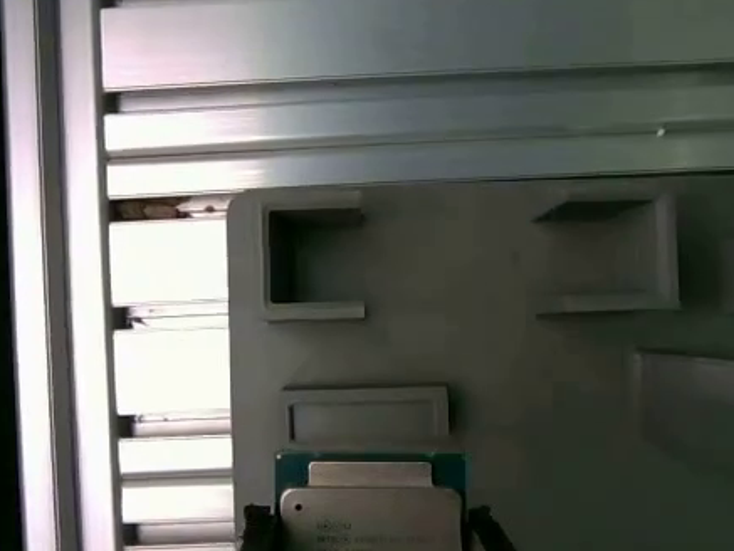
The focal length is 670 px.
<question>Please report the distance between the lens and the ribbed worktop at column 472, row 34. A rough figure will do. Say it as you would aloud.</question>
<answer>Twenty-five centimetres.</answer>
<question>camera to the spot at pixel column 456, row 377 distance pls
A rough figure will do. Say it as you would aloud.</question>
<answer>Twenty-three centimetres.</answer>
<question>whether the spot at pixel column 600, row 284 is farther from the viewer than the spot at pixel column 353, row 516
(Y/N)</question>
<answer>Y.</answer>
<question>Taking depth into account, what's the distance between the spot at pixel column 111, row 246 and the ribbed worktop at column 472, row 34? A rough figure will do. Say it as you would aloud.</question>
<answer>Fifteen centimetres.</answer>
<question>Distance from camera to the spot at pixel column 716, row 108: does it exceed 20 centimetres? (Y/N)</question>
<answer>Y.</answer>
